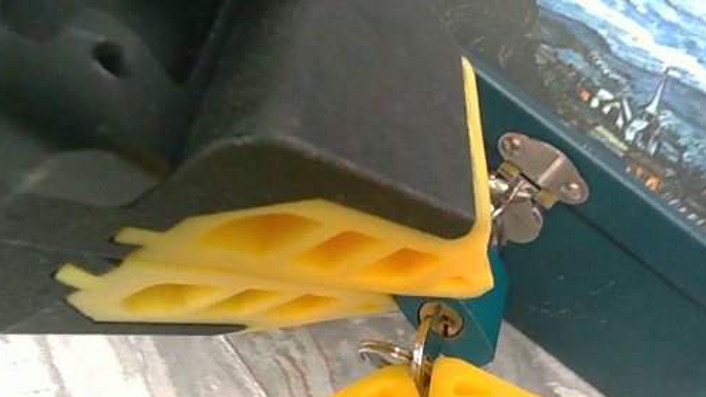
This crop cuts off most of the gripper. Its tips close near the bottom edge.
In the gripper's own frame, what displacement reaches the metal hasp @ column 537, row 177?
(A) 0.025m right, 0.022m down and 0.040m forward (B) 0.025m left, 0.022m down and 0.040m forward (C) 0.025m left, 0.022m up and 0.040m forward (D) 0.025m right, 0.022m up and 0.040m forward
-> D
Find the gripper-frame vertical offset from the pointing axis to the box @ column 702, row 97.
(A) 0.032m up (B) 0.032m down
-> A
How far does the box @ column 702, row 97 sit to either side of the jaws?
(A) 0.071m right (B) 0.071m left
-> A
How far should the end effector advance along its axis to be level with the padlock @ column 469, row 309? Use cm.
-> 1.7cm
